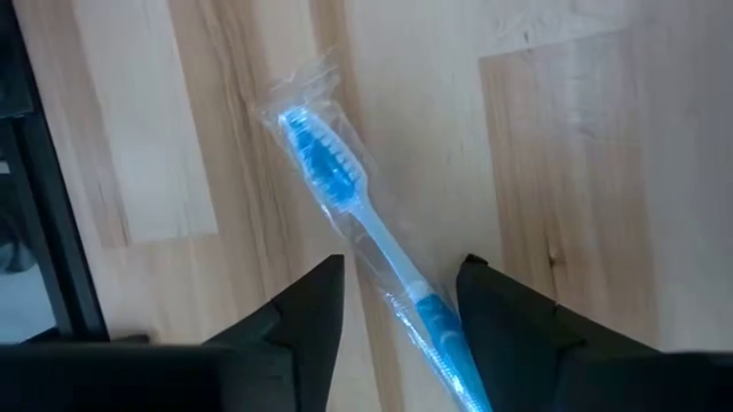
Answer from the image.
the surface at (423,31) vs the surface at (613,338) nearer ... the surface at (613,338)
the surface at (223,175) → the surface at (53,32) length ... 6.9 centimeters
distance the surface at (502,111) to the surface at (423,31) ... 2.9 centimeters
